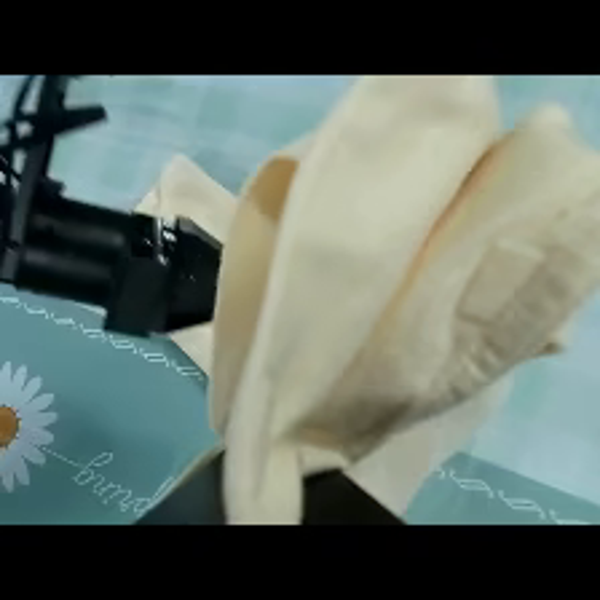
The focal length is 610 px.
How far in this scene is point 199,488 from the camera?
14.8 centimetres

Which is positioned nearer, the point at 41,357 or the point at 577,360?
the point at 577,360

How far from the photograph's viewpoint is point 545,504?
418 millimetres

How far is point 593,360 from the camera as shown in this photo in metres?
0.428

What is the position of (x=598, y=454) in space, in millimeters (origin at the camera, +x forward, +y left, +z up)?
(414, -227, -81)

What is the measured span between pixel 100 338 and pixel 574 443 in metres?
0.402

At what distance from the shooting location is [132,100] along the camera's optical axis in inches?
24.28

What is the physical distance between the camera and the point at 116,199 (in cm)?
59.9

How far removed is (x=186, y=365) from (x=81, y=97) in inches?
12.30

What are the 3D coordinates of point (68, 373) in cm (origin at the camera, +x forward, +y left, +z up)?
(57.9, 18.1, -3.8)

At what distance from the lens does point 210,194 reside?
1.834 feet

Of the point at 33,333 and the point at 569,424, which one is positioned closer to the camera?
the point at 569,424

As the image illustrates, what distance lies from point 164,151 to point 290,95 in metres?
0.132

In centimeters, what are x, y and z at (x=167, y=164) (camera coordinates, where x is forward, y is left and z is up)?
(58.6, 8.9, 16.1)

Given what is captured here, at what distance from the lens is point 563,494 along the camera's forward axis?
1.363ft

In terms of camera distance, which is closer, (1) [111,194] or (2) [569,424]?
(2) [569,424]

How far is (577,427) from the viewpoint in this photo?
0.422m

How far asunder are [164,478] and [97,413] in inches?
3.57

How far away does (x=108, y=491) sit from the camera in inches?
21.18

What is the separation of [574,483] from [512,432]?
49mm

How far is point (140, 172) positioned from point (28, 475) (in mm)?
305
